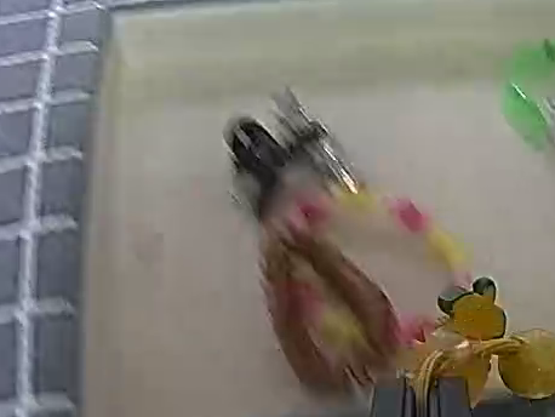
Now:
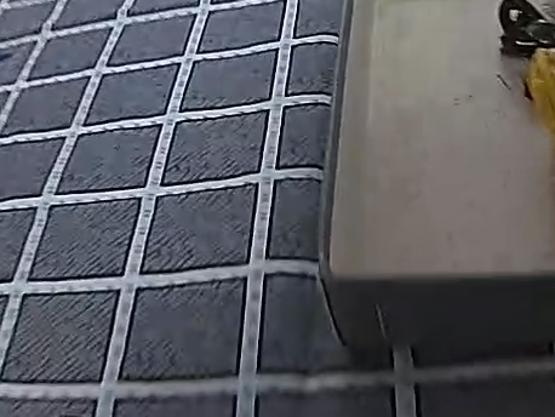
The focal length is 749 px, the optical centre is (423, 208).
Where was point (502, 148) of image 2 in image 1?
[234, 273]
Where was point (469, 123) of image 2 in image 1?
[204, 246]
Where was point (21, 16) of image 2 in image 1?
out of view
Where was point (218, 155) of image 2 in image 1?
out of view
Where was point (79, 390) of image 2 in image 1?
out of view
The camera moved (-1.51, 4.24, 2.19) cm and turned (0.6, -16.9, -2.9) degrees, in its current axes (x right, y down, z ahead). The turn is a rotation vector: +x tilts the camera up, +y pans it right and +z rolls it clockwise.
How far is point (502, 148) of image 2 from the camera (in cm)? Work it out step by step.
In image 1: (234, 273)
Lens distortion: small
With the camera's turn undone = (234, 273) rotated by (-0.6, 16.9, 2.9) degrees = (456, 275)
Parallax in y = 275 - 148 = 127 px
Pixels from centre = 275 - 208 = 67 px
Depth = (focal length * move down - pixels from centre * move ahead) / parallax = (749 * 4.24 - 67 * 2.19) / 127 = (3175.76 - 146.73) / 127 = 3029.03 / 127 = 23.9 cm
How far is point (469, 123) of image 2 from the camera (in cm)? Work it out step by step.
In image 1: (204, 246)
Lens distortion: too large to triangulate
Depth by eye ~ 24.5 cm
